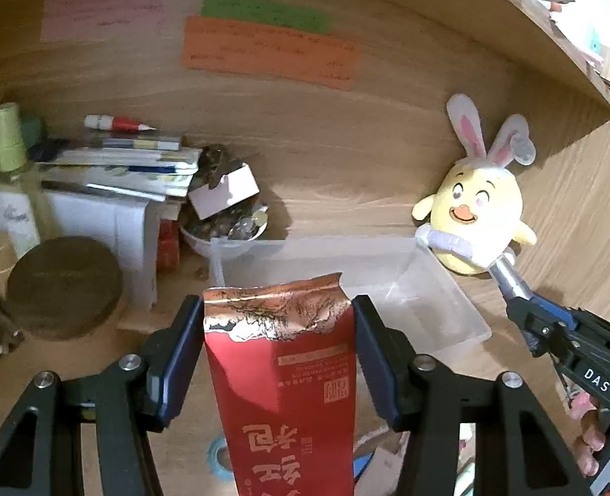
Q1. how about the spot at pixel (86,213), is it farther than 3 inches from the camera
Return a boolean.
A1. True

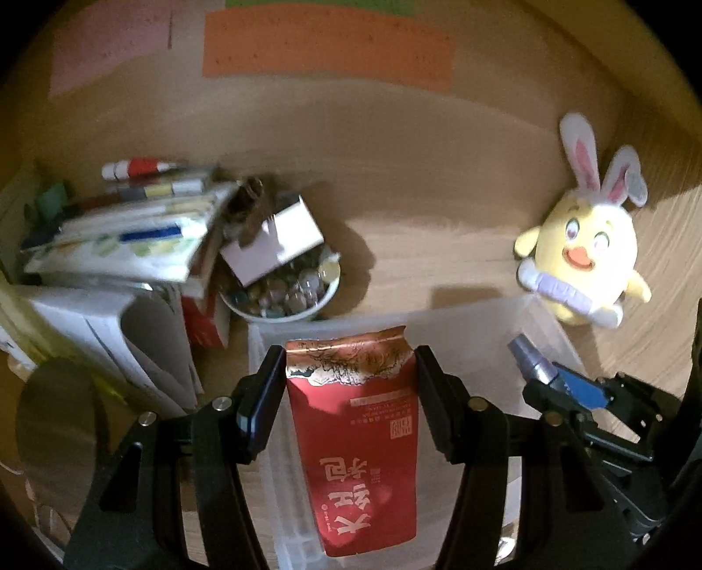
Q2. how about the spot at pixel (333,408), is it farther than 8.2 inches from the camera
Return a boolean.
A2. False

